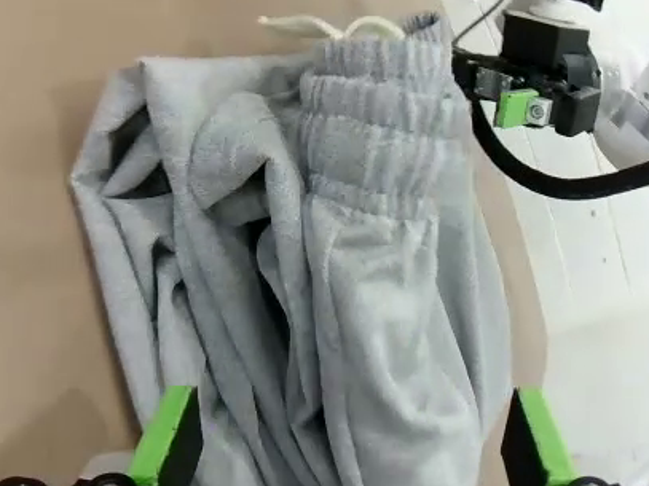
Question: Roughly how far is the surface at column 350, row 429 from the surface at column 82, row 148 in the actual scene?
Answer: 126 mm.

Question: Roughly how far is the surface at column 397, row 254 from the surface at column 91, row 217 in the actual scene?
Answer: 99 mm.

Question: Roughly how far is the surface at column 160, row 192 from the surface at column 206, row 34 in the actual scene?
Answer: 102 mm.

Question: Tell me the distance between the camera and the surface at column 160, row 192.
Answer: 196 mm.

